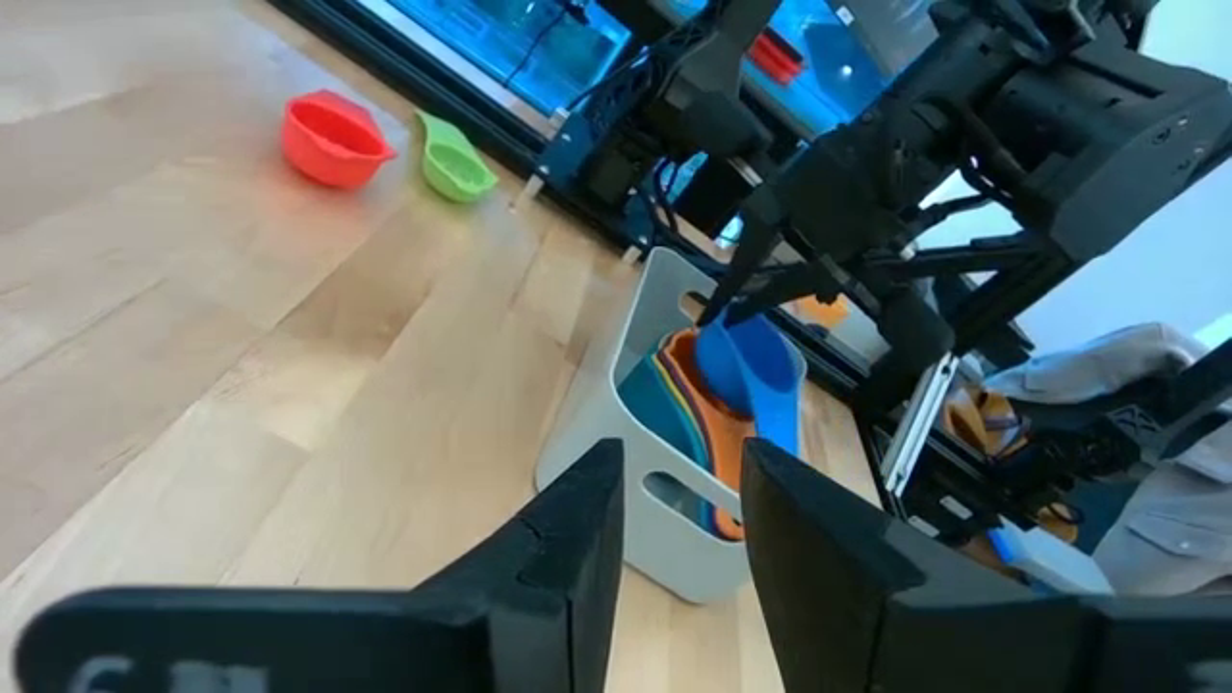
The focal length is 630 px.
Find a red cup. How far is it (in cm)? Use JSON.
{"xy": [335, 147], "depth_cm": 36.2}
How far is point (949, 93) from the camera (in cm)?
29.1
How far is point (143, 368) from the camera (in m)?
0.24
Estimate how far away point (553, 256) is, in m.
0.50
